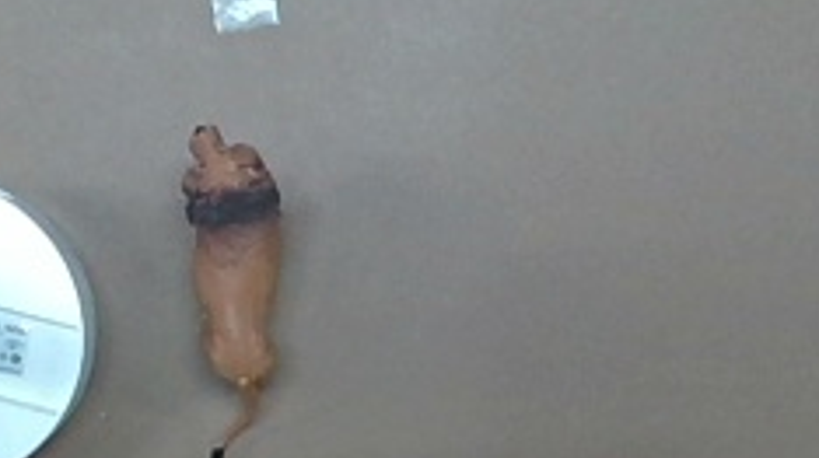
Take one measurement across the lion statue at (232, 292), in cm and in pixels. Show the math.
True size ~ 3.0 cm
Endpoints: (193, 297), (276, 288)
Apparent size = sqrt((276 - 193)**2 + (297 - 288)**2) = 83 px
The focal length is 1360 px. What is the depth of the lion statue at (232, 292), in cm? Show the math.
Depth = focal length * true size / apparent size = 1360 * 3.0 / 83 = 49.2 cm
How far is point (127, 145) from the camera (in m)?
0.524
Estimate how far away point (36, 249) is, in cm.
49.9
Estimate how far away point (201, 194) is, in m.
0.457
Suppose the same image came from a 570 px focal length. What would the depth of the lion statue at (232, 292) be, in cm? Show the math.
Depth = focal length * true size / apparent size = 570 * 3.0 / 83 = 20.6 cm
